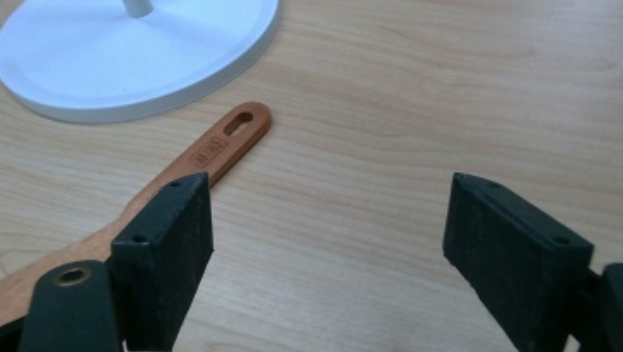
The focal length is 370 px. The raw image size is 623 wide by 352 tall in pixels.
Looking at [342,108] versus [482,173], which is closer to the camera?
[482,173]

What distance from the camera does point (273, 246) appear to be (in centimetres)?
16.8

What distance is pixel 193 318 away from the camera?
15.1 cm

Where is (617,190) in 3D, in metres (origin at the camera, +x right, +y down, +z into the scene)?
(0.142, 0.007, 0.178)

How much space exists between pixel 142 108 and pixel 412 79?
0.534 ft

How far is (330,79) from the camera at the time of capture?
0.231 metres

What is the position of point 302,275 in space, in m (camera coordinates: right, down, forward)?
(-0.004, 0.043, 0.160)

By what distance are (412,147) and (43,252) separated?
0.190 metres

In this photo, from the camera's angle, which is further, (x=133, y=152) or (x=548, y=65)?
(x=548, y=65)

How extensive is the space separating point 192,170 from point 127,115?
0.068m

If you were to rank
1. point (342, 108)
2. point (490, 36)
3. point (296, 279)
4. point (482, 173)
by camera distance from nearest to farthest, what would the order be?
point (296, 279)
point (482, 173)
point (342, 108)
point (490, 36)

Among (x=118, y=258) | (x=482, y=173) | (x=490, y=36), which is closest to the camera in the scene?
(x=118, y=258)

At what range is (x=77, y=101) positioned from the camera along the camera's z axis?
21.6 centimetres

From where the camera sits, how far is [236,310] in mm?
153

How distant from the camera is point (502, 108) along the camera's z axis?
0.211 metres

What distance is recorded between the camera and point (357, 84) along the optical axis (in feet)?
0.745

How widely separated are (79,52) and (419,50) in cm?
22.9

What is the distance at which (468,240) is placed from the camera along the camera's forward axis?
9.3 cm

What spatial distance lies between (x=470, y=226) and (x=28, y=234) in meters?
0.199

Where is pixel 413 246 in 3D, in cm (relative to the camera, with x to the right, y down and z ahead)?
(4.5, 3.1, 16.6)

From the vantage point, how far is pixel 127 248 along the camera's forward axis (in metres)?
0.065

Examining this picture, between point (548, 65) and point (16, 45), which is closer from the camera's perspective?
point (548, 65)

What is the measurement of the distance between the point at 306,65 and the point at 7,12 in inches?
10.50
